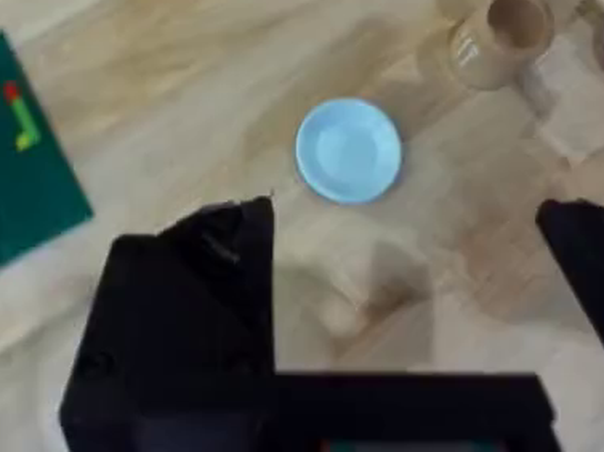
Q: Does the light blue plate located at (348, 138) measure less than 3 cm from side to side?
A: no
